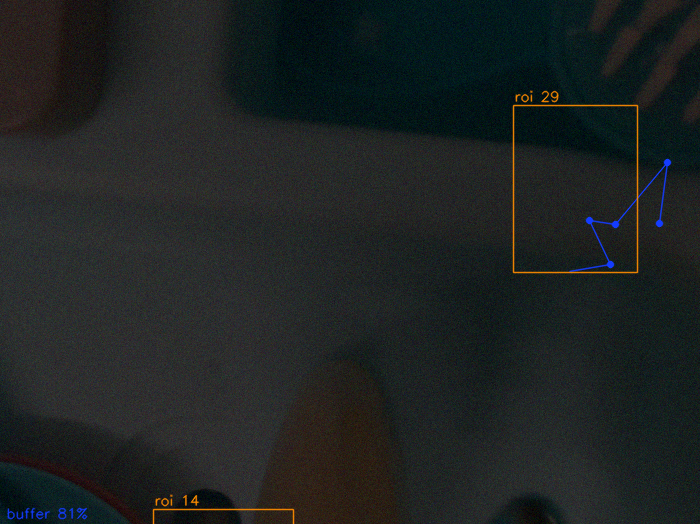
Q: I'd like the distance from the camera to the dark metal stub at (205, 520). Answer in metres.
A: Approximately 0.138 m.
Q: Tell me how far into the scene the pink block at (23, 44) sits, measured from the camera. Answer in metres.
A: Approximately 0.105 m.
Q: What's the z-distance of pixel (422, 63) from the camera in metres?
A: Approximately 0.148 m.
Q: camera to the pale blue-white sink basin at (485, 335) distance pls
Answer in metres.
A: Approximately 0.184 m.
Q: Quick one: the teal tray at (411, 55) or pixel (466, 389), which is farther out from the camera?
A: Pixel (466, 389).
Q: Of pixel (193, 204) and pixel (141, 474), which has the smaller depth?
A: Pixel (193, 204).
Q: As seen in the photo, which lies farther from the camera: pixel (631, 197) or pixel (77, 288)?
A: Pixel (77, 288).
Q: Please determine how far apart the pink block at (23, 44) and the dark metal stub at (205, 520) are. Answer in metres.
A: Approximately 0.086 m.
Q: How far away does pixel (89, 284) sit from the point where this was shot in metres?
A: Approximately 0.187 m.
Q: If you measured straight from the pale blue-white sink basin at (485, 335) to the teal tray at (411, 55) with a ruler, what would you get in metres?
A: Approximately 0.072 m.
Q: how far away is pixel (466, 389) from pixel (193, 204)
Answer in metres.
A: Approximately 0.094 m.
